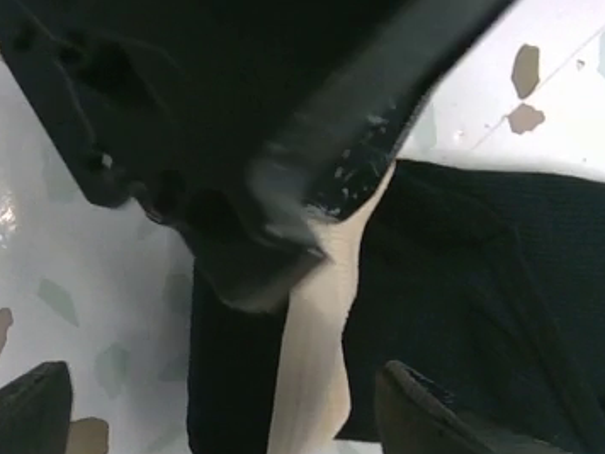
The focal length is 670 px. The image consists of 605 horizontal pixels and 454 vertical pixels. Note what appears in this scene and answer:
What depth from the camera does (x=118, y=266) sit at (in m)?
0.177

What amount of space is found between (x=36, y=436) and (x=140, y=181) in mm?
74

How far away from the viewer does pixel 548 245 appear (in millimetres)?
185

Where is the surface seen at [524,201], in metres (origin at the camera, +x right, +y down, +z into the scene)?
(0.057, -0.006, 0.183)

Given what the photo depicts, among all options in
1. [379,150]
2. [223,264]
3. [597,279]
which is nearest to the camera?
[223,264]

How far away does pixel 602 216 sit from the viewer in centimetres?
19.1

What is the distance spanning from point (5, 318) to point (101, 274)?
0.029 meters

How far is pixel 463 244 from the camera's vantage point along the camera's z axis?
173 mm

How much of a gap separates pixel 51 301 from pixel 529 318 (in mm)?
125

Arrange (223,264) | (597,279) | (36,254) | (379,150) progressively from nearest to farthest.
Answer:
(223,264) → (379,150) → (36,254) → (597,279)

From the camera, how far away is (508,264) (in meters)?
0.173

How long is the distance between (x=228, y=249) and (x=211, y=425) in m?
0.094

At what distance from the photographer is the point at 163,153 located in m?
0.061

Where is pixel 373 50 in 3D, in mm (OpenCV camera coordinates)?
(5, -14, 54)

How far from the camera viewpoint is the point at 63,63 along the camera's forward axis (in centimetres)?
6.9

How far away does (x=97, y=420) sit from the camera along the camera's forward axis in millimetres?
182

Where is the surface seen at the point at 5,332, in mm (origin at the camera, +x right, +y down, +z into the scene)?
(-80, 28, 172)

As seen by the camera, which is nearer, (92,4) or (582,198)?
(92,4)

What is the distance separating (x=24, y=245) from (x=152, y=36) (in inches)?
4.90

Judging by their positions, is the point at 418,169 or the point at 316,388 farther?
the point at 418,169

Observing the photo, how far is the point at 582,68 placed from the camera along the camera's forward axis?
199mm

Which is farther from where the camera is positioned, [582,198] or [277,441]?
[582,198]

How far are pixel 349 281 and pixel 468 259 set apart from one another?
3.2 centimetres
